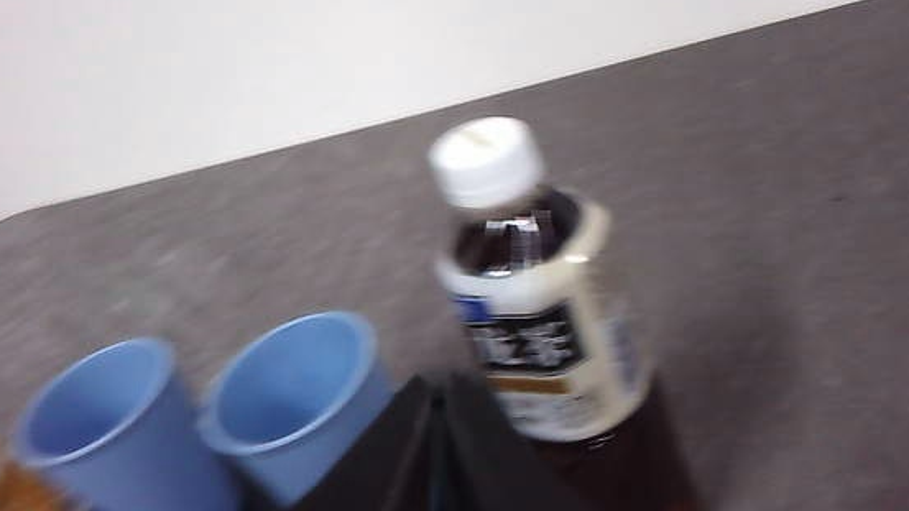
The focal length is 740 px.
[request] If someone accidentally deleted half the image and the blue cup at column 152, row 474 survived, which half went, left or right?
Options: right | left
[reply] right
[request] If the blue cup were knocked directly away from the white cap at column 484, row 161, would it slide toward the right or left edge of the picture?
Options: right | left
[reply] left
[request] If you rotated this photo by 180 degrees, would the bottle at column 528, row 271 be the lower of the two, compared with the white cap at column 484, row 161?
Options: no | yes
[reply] no
